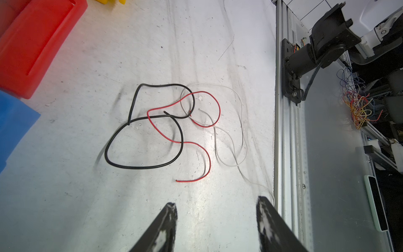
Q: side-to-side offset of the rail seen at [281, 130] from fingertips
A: right: 171 mm
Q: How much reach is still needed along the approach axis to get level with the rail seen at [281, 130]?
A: 229 mm
